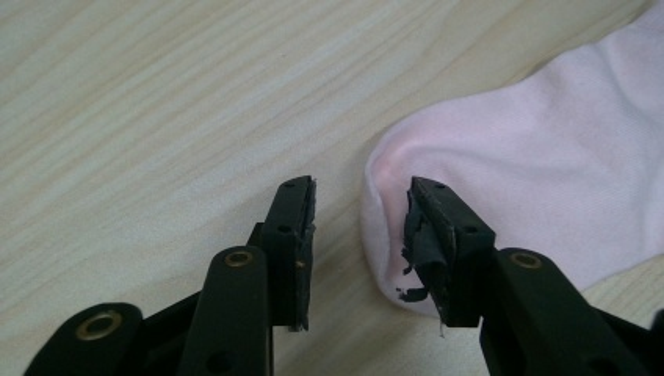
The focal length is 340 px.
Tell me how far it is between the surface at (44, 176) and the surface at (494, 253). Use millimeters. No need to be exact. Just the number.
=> 150
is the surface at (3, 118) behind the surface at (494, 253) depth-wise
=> yes
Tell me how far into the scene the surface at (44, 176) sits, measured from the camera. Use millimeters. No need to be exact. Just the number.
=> 123
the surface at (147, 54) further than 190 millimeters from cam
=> no
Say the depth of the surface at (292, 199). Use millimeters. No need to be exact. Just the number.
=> 87
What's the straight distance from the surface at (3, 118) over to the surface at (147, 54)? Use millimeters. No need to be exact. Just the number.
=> 58
